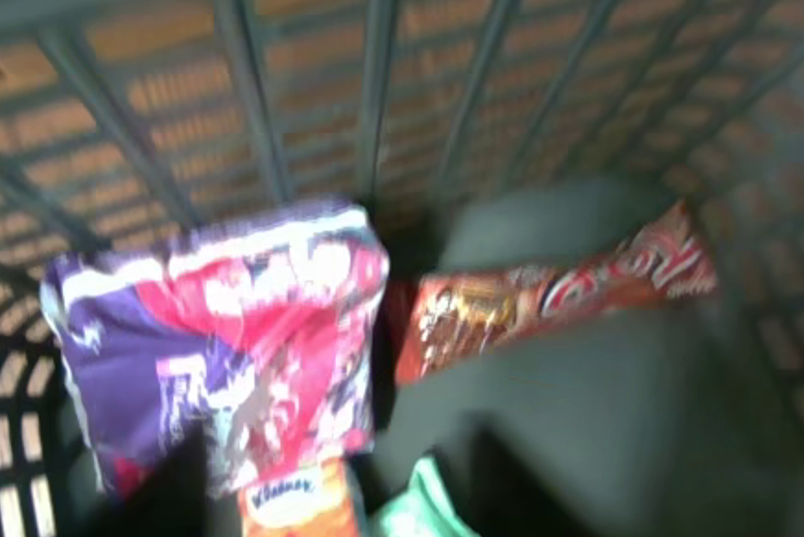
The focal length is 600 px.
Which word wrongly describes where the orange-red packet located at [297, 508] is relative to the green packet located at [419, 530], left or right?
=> Right
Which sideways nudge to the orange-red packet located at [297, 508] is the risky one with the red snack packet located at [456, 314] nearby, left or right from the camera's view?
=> Right
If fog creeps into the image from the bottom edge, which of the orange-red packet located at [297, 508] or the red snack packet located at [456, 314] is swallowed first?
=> The orange-red packet
